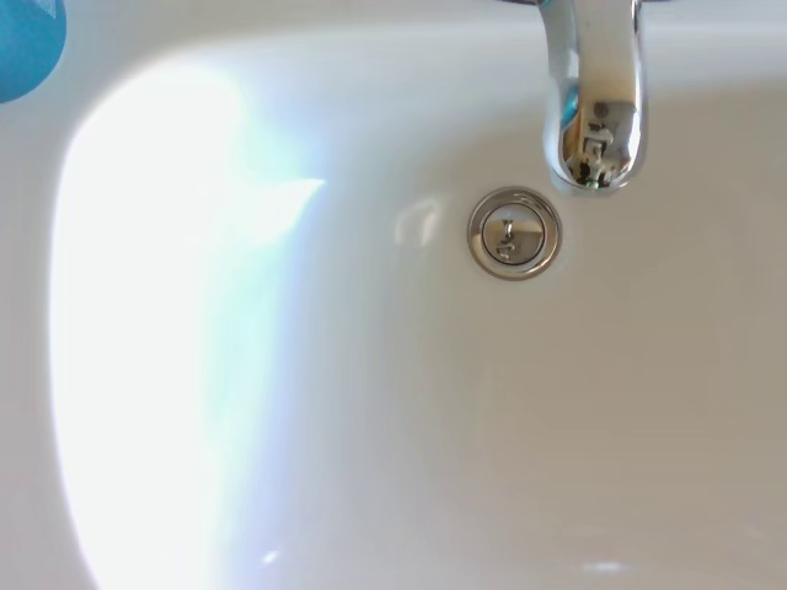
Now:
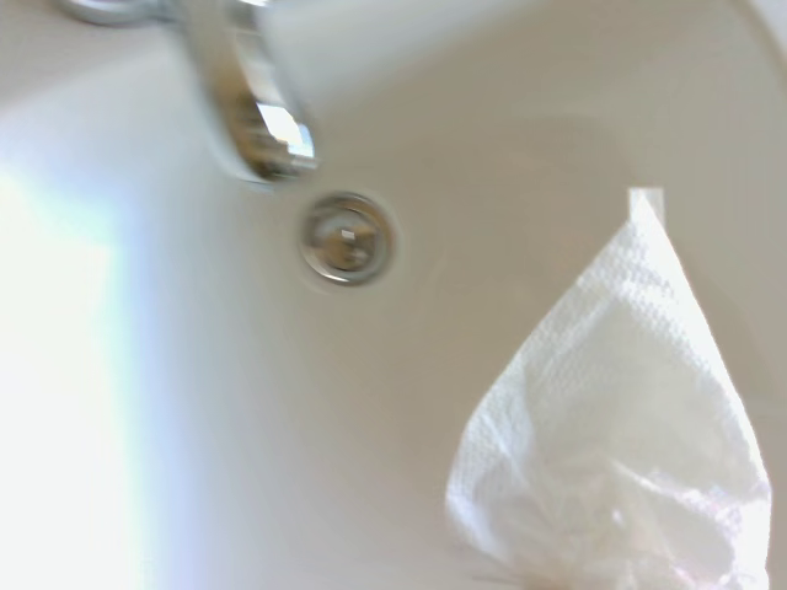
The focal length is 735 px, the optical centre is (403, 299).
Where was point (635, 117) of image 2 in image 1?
out of view
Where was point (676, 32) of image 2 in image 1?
out of view
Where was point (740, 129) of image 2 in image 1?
out of view
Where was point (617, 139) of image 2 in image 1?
out of view
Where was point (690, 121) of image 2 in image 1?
out of view
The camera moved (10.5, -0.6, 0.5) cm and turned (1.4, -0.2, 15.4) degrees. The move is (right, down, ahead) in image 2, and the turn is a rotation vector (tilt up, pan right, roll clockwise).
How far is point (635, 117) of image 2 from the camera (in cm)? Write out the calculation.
Match in image 1: out of view, so can't triangulate
Depth ~ 43.5 cm
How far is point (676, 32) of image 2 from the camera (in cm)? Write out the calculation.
Match in image 1: out of view, so can't triangulate
Depth ~ 44.0 cm
